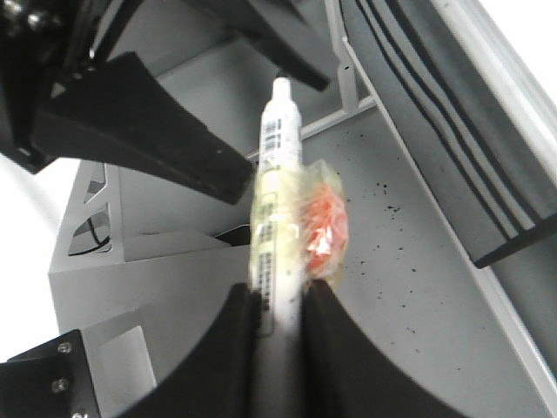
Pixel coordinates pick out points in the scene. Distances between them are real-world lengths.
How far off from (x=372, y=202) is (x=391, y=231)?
0.285ft

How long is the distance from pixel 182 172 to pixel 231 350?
0.262ft

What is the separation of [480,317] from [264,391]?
3.402ft

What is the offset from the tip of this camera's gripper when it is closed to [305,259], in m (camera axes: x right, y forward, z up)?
(0.006, 0.002, 0.015)

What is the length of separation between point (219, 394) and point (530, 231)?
352 mm

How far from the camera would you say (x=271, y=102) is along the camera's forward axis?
16.0cm

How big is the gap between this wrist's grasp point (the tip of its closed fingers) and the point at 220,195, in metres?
0.058

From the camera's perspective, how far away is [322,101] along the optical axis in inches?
45.77

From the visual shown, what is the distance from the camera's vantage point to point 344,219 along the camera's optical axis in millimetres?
128

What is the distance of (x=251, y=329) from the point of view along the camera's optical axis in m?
0.094

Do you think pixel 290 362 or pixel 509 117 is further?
pixel 509 117

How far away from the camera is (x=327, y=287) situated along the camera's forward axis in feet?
0.358

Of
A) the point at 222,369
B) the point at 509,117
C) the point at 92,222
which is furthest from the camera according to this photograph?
the point at 92,222

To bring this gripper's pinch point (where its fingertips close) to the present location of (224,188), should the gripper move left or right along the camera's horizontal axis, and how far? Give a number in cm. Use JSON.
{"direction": "left", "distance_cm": 2.2}

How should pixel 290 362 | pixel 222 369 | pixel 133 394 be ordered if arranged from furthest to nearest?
1. pixel 133 394
2. pixel 290 362
3. pixel 222 369

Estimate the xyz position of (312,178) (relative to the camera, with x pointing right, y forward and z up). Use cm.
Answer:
(0.9, 13.5, 0.7)

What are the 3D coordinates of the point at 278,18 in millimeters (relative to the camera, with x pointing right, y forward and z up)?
(-1, 119, 50)

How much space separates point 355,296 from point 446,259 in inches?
9.38

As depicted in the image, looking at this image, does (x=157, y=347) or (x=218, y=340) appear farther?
(x=157, y=347)

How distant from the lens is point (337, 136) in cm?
116.6

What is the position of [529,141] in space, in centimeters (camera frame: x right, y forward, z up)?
(12.0, 20.9, 2.8)

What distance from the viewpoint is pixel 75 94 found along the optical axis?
5.49 inches

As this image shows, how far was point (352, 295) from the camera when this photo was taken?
1072mm

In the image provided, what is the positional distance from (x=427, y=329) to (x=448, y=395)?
0.483 feet

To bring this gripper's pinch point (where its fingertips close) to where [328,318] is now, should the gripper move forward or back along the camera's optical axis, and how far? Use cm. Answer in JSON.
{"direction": "back", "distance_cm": 2.5}

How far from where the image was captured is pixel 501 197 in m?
0.367
